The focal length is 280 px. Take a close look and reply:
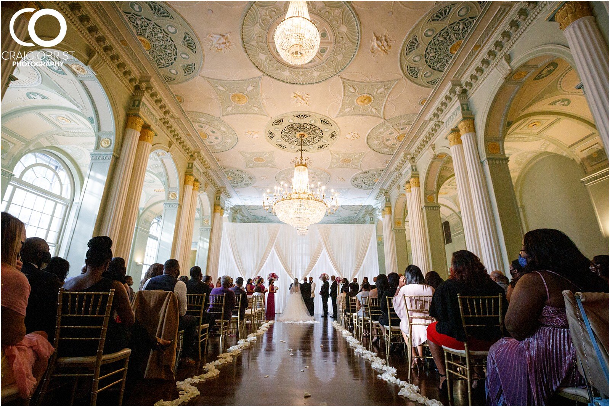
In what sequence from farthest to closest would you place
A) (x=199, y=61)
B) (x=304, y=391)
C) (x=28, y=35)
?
(x=199, y=61) > (x=28, y=35) > (x=304, y=391)

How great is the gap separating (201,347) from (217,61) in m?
4.81

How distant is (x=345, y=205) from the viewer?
42.3 ft

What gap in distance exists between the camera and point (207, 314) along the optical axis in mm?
4234

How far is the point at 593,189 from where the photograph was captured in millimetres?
6867

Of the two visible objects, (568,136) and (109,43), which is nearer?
(109,43)

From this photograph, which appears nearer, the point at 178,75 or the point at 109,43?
the point at 109,43

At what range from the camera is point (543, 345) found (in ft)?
4.89

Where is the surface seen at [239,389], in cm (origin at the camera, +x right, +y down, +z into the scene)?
(-54, 153, 229)

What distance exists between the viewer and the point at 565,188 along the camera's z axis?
7.57 meters

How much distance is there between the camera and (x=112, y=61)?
4.66 m

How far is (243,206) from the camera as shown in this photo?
1325cm

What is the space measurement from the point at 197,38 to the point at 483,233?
225 inches

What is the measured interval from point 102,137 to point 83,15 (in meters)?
1.91

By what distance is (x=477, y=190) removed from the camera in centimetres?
465

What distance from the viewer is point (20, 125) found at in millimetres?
7344

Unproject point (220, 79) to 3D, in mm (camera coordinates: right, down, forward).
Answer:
(-1705, -2513, 5617)

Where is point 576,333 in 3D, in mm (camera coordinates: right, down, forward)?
(1194, 570, 1223)

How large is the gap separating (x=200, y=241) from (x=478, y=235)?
838cm

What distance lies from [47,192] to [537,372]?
1191cm

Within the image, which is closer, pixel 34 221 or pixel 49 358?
pixel 49 358

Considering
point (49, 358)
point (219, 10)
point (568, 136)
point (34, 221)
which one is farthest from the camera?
point (34, 221)

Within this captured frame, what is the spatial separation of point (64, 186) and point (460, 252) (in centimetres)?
1165
